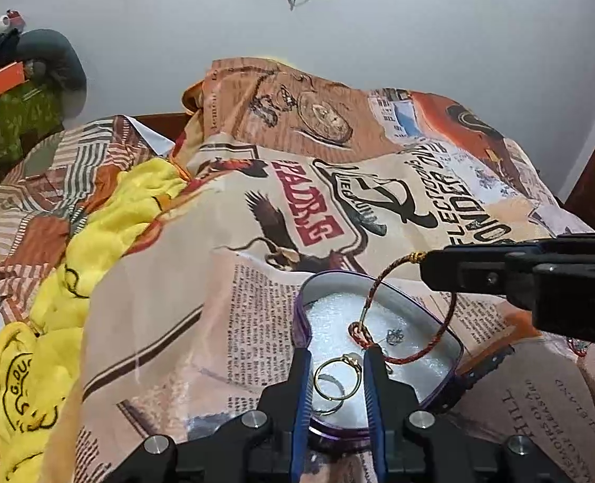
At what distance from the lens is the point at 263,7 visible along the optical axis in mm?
1090

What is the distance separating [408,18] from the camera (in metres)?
1.122

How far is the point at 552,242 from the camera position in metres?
0.116

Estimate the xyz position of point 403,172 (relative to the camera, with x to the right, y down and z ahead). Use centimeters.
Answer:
(12.5, -8.5, 36.8)

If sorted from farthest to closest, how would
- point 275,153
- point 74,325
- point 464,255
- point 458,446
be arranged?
1. point 275,153
2. point 74,325
3. point 464,255
4. point 458,446

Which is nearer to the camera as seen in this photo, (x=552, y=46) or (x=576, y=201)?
(x=552, y=46)

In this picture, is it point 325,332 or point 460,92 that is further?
point 460,92

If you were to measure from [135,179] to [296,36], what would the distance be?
110.3 cm

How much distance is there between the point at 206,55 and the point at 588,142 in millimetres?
2334

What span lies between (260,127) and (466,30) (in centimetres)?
132.0

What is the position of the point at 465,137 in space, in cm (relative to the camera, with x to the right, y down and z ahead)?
(39.1, -26.3, 67.7)

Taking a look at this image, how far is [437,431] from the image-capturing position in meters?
0.063

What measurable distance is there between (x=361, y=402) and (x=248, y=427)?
0.090 m

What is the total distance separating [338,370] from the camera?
0.520ft

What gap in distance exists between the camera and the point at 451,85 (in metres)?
1.337

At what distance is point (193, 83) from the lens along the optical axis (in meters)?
1.280

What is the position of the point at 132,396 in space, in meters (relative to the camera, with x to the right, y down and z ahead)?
(-0.110, 0.095, 0.172)

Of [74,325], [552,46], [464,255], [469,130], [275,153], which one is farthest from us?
[552,46]

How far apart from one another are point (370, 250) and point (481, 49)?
5.099 feet

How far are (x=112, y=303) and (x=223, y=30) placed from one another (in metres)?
1.325

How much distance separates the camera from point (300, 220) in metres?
0.289

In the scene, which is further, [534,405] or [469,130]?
[469,130]

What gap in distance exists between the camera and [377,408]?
0.079 metres
